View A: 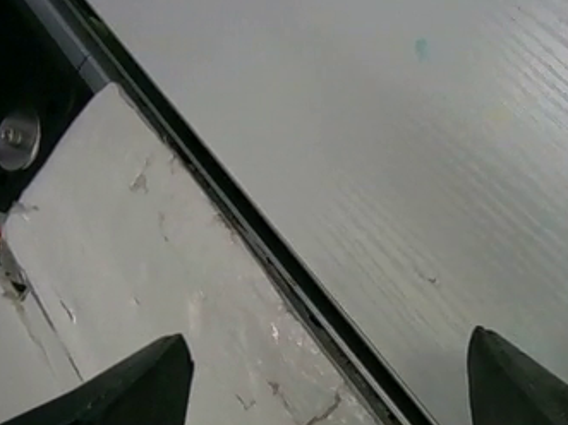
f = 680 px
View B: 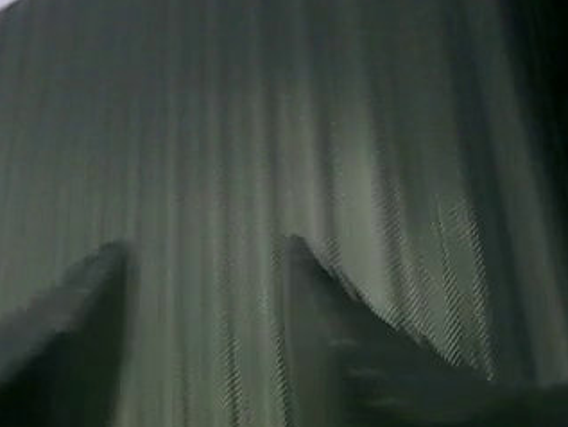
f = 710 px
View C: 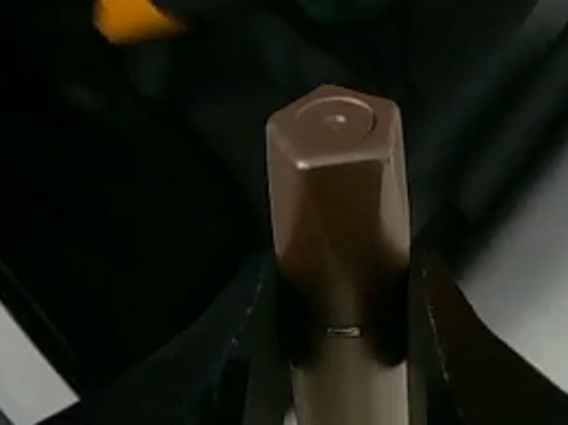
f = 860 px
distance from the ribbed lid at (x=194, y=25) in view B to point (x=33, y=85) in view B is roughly 9.6 cm
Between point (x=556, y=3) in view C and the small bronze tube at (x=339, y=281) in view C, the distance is 17.0 cm.
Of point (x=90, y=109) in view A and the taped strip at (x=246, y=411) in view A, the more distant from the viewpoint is point (x=90, y=109) in view A.
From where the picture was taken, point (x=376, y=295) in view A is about 20.4 cm away.
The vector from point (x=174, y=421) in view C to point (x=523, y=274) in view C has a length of 29.8 cm.
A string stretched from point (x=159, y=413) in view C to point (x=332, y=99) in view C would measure 6.3 cm.
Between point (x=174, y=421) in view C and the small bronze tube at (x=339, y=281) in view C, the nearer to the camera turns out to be point (x=174, y=421) in view C.
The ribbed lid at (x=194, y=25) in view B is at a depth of 28.1 cm.
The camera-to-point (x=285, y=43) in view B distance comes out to 25.5 cm.
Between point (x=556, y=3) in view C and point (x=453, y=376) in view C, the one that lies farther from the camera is point (x=556, y=3) in view C.
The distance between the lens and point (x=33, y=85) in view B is 32.6 cm.
